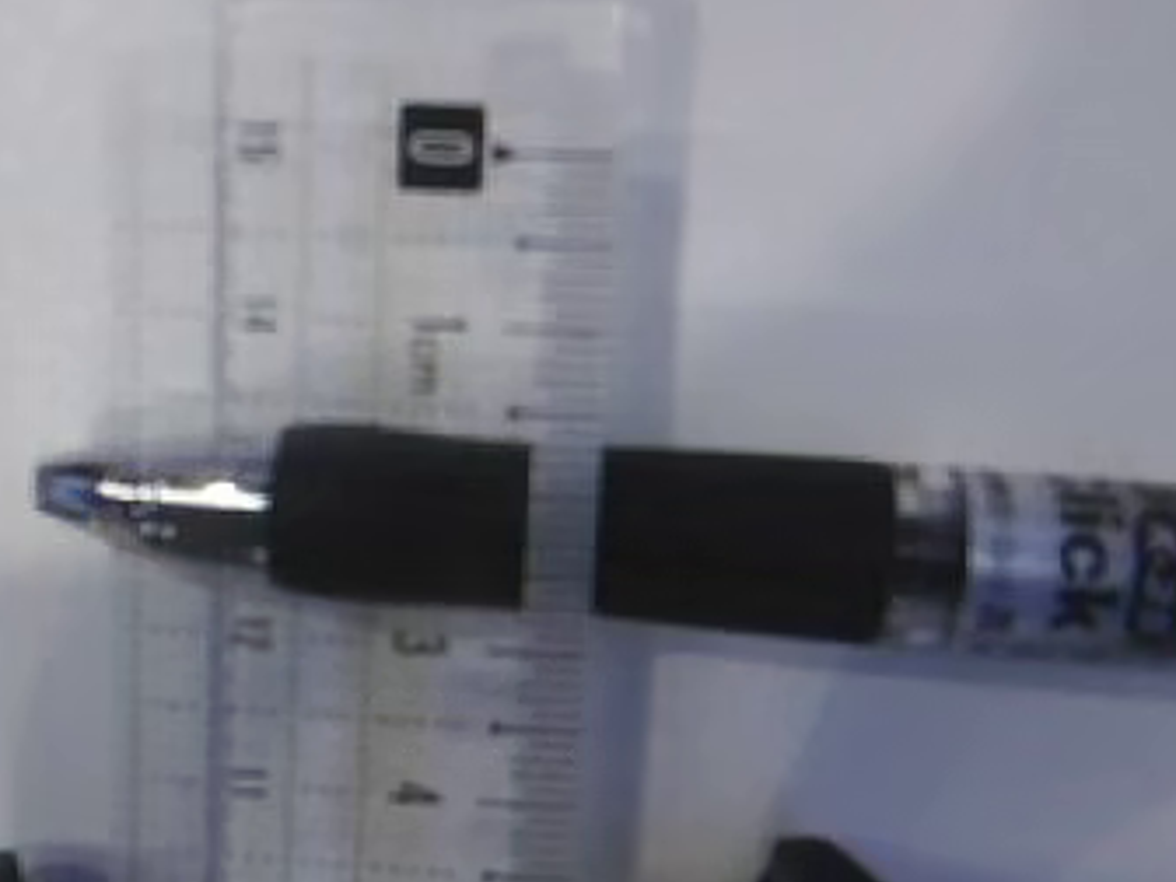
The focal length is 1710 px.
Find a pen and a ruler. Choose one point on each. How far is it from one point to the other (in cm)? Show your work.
Pen: pixel (782, 547), depth ≈ 10.5 cm
Ruler: pixel (376, 232), depth ≈ 11.3 cm
Difference in the image plane ≈ 3.2 cm
Depth difference = 11.3 - 10.5 = 0.8 cm
Total distance = √(difference in the image plane² + depth difference²) = √(3.2² + 0.8²) = 3.3 cm
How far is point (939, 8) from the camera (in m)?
0.107
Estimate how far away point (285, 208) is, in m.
0.113
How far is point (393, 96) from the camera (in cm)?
11.1
